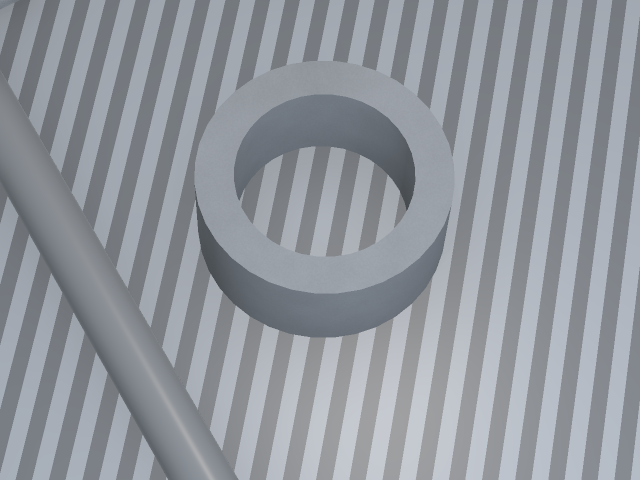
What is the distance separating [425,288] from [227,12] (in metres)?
0.164

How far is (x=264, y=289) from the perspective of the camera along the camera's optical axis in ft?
2.722

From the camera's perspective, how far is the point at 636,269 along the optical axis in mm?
879

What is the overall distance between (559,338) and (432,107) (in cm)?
12.4

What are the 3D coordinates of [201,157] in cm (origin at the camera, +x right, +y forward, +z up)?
(-5.0, 84.3, 3.5)

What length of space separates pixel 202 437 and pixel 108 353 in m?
0.055

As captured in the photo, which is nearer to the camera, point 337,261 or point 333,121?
point 337,261

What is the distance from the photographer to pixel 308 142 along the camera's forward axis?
89.6 centimetres

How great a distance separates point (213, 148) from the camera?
0.845m

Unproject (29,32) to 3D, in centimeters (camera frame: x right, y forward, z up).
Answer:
(-13.3, 92.2, 9.5)

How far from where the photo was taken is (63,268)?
84.8cm

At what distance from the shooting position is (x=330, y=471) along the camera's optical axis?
837mm

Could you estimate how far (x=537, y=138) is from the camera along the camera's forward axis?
905 mm

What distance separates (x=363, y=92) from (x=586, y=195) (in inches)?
4.50

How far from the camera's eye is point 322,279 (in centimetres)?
82.1

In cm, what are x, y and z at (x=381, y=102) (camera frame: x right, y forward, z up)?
(2.6, 85.6, 5.8)

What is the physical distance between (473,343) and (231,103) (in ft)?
0.478

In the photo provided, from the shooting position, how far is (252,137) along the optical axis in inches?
33.85

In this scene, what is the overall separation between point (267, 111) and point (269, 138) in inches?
1.01
